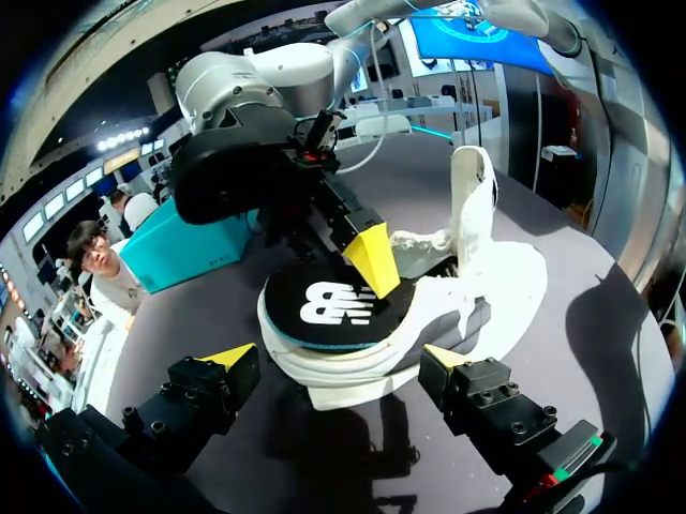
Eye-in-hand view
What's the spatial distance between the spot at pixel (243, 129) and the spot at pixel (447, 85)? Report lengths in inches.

153.1 inches.

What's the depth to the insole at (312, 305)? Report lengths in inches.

5.0 inches.

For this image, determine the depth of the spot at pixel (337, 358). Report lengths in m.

0.132 metres.

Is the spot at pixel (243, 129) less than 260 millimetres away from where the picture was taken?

Yes.

